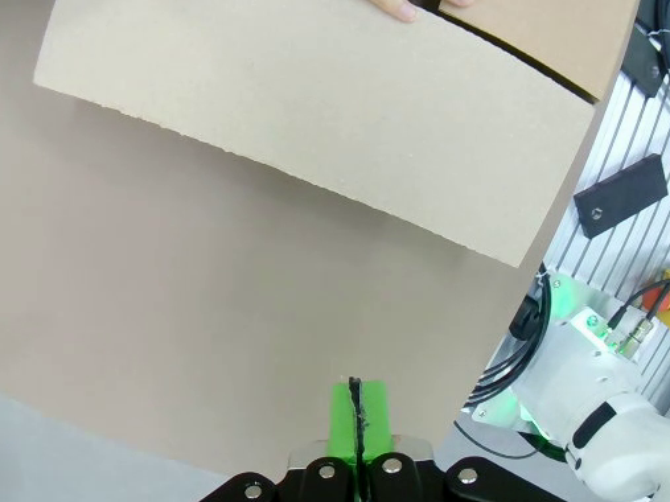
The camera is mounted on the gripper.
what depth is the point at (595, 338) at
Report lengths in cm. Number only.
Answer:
53.8
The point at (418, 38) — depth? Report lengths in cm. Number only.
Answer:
25.0
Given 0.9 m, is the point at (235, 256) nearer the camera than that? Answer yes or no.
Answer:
Yes
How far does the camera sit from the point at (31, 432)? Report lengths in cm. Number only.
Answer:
143.2
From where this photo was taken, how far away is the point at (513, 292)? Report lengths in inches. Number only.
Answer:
16.9
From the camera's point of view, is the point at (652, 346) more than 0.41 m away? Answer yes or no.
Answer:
Yes
